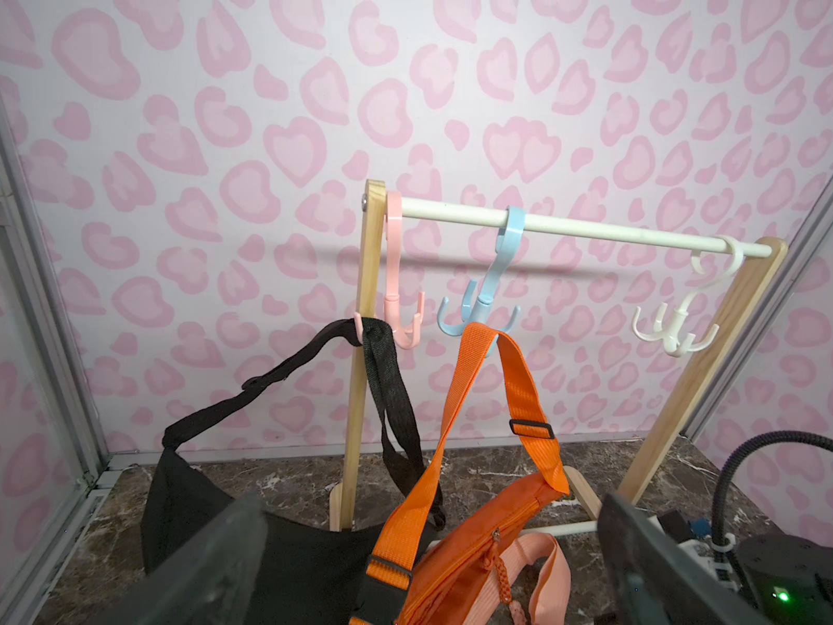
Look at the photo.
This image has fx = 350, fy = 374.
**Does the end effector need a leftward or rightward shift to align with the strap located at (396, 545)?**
Left, that's it.

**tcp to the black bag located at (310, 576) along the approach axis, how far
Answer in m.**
Looks like 0.150m.

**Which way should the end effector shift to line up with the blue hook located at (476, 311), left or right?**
My answer: right.

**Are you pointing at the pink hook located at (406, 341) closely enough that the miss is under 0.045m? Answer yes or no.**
No.

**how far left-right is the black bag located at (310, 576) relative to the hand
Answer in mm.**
Something like 125mm to the left.

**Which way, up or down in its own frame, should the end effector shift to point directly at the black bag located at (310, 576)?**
Go down.

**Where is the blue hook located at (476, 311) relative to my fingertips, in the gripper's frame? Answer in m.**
Move 0.045m to the right, 0.061m down and 0.233m forward.

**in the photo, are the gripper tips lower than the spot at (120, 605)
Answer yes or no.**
No.

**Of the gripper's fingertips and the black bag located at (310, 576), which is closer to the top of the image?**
The gripper's fingertips are closer to the top edge than the black bag located at (310, 576).

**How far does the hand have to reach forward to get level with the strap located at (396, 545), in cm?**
The strap located at (396, 545) is 12.5cm ahead.

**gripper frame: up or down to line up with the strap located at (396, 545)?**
In the gripper's own frame, pointing straight at the strap located at (396, 545) requires the gripper to move down.

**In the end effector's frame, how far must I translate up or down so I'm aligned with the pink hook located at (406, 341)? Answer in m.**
For the arm to point straight at the pink hook located at (406, 341), its up/down shift in the tool frame is 0.059m down.

